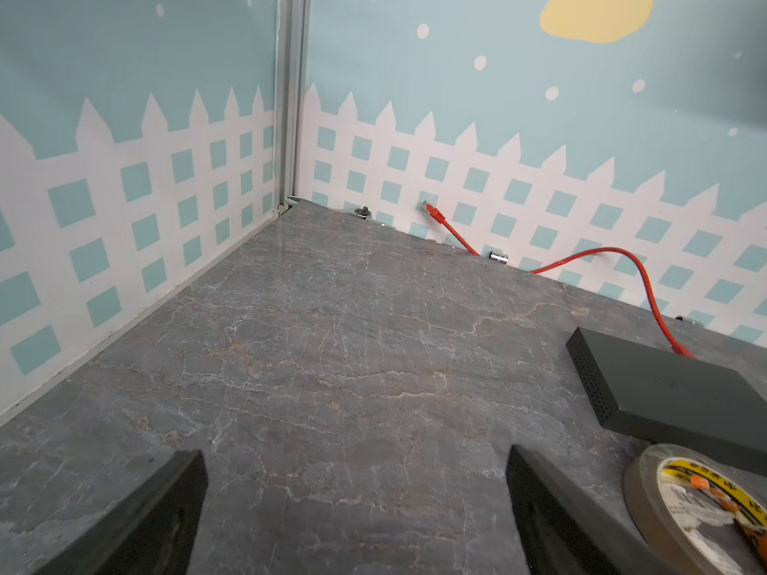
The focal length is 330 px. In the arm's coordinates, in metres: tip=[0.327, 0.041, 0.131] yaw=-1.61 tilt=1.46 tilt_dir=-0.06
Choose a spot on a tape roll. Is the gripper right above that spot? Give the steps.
Tape roll: pixel (676, 514)
Going straight down, the gripper lands: below the image
Error right in the image ≈ 0.240 m
Error up in the image ≈ 0.053 m
Image right, in the arm's axes = (cos(yaw), sin(yaw)) = (cos(-1.61), sin(-1.61)) = (-0.039, -0.999)
Image up, in the arm's axes = (-sin(yaw), cos(yaw)) = (0.999, -0.039)
Move = error right × image right + error up × image up = 0.240 × (-0.039, -0.999) + 0.053 × (0.999, -0.039) = (0.044, -0.242) m
Target = tip + move = (0.327, 0.041) + (0.044, -0.242) = (0.371, -0.201) m
Distance to move = √(0.044² + (-0.242)²) = 0.246 m
Lined up (within 0.02 m)? 0.246 ≥ 0.02, so no
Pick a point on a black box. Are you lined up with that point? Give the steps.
Black box: pixel (659, 396)
Going straight down, the gripper lands: below the image
Error right in the image ≈ 0.288 m
Error up in the image ≈ 0.138 m
Image right, in the arm's axes = (cos(yaw), sin(yaw)) = (cos(-1.61), sin(-1.61)) = (-0.039, -0.999)
Image up, in the arm's axes = (-sin(yaw), cos(yaw)) = (0.999, -0.039)
Move = error right × image right + error up × image up = 0.288 × (-0.039, -0.999) + 0.138 × (0.999, -0.039) = (0.127, -0.293) m
Target = tip + move = (0.327, 0.041) + (0.127, -0.293) = (0.454, -0.252) m
Distance to move = √(0.127² + (-0.293)²) = 0.319 m
Lined up (within 0.02 m)? 0.319 ≥ 0.02, so no
